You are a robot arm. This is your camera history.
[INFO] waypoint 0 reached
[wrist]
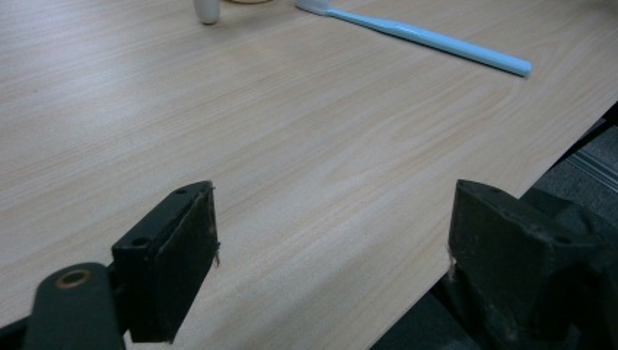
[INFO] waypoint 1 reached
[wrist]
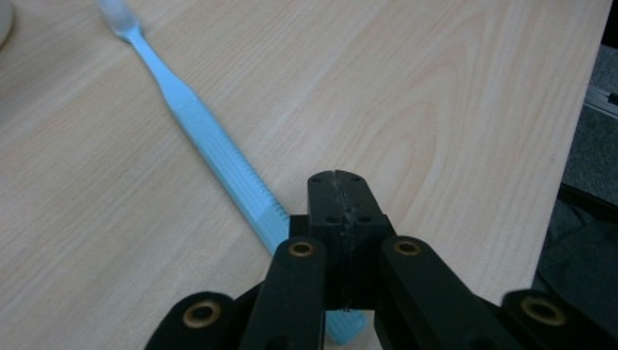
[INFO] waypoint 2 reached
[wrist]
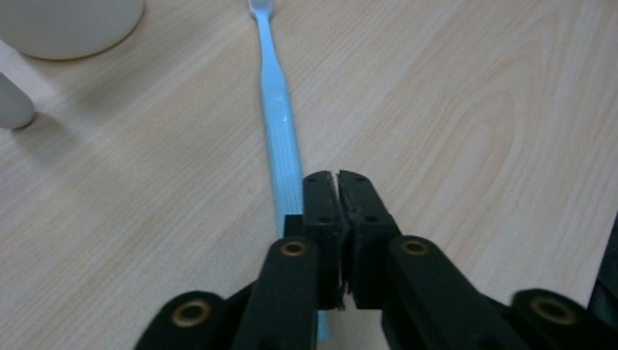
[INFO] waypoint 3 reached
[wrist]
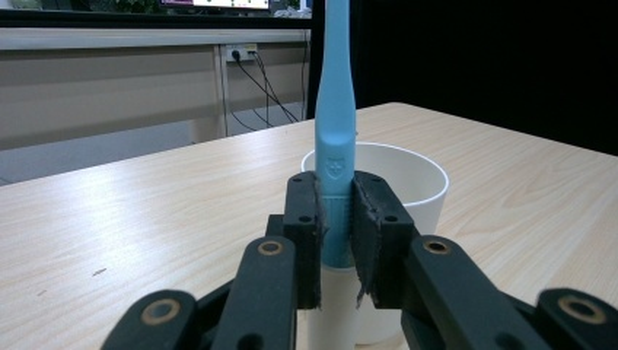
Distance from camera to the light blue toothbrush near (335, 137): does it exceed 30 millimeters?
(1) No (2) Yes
2
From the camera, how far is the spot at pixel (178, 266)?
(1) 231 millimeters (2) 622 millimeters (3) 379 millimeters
1
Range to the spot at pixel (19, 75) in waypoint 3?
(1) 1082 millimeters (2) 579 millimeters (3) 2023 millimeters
1
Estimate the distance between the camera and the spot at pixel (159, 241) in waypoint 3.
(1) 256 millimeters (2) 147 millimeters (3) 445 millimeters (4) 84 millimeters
1
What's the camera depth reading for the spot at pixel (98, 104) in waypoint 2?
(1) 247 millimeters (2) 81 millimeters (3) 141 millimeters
3
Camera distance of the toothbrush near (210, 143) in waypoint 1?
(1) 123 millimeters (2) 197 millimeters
1
